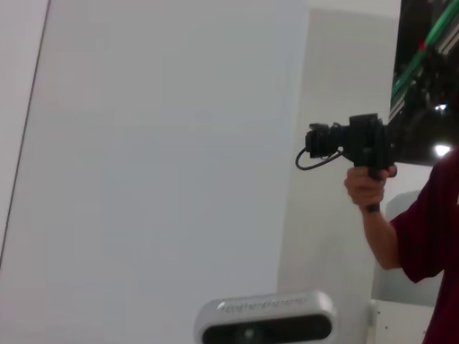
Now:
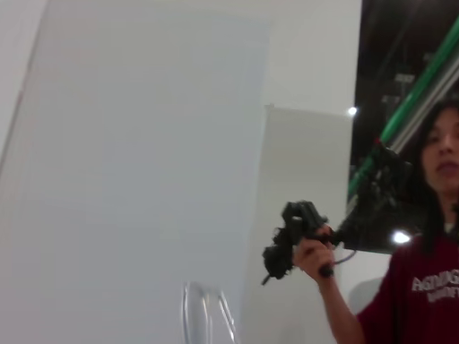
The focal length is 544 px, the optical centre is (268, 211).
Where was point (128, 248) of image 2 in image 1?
[170, 164]
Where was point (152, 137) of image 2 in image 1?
[190, 46]
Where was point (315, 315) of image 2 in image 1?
[354, 229]
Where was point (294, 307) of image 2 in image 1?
[333, 221]
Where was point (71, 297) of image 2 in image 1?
[116, 214]
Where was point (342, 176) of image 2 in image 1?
[387, 84]
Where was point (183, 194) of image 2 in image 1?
[224, 108]
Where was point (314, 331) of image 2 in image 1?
[353, 244]
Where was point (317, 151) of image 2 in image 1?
[361, 58]
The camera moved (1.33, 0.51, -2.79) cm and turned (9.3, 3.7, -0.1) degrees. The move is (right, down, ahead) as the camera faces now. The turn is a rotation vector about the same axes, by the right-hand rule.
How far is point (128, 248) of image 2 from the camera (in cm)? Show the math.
Match in image 1: (170, 164)
Lens distortion: small
Corrected for the turn = (170, 164) rotated by (-9.3, -3.7, 0.1) degrees = (133, 252)
Shift in x = 133 - 128 = 5 px, too small to triangulate
Depth ≈ 82.1 cm
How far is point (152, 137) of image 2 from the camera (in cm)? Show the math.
Match in image 1: (190, 46)
Lens distortion: small
Corrected for the turn = (190, 46) rotated by (-9.3, -3.7, 0.1) degrees = (157, 137)
Shift in x = 157 - 152 = 5 px, too small to triangulate
Depth ≈ 87.4 cm
